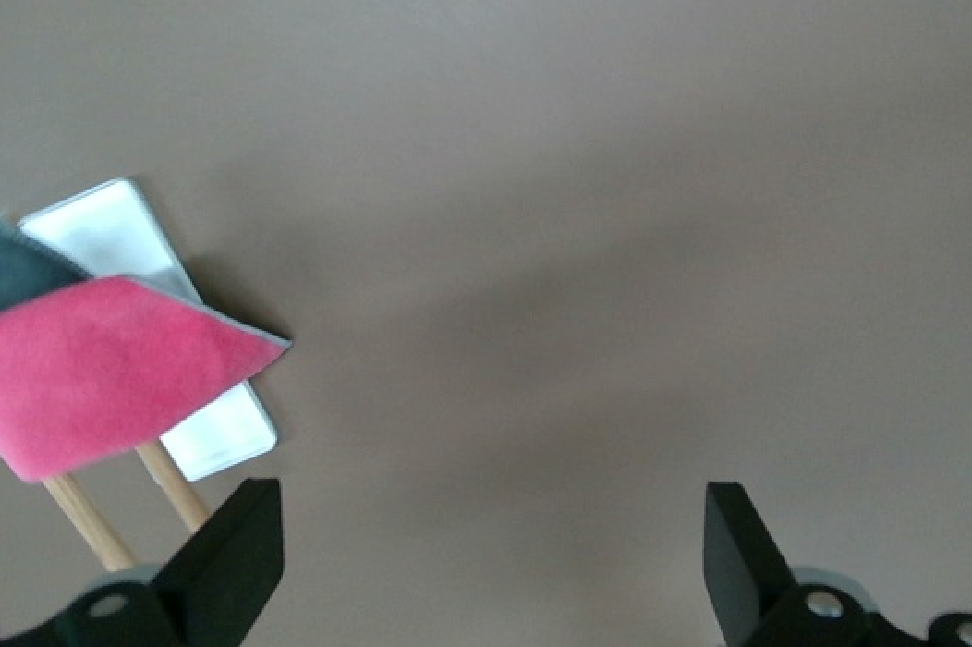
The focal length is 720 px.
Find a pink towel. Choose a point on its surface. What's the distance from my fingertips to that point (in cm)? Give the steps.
Where the fingertips would meet: pixel (498, 495), depth ≈ 16.4 cm
Pink towel: pixel (71, 378), depth ≈ 43.2 cm
Forward = object depth - fingertip depth = 43.2 - 16.4 = 26.8 cm
Right of the fingertips ≈ -27.7 cm
Down from the fingertips ≈ 3.1 cm
Total distance = sqrt(forward^2 + right^2 + down^2) = sqrt(26.8^2 + (-27.7)^2 + 3.1^2) = 38.7 cm
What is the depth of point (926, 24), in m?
0.514
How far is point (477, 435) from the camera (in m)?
0.586
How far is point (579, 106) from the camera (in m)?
0.523
